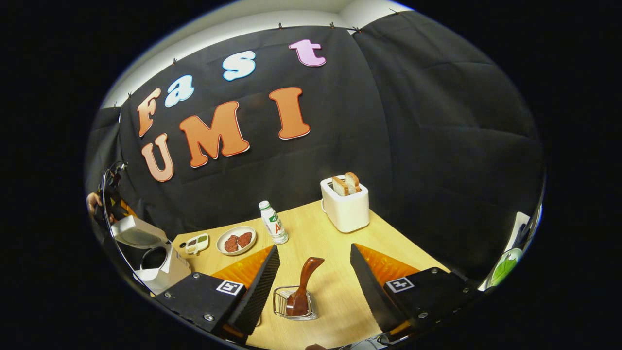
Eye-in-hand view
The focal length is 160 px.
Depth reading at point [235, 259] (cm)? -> 48.2 cm
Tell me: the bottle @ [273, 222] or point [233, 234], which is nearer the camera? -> The bottle @ [273, 222]
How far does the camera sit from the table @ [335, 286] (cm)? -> 31.4 cm
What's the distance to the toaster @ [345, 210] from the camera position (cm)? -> 48.5 cm
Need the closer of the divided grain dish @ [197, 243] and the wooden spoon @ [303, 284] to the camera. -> The wooden spoon
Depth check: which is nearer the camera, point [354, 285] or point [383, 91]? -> Point [354, 285]
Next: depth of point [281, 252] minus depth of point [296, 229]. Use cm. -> -12.4 cm
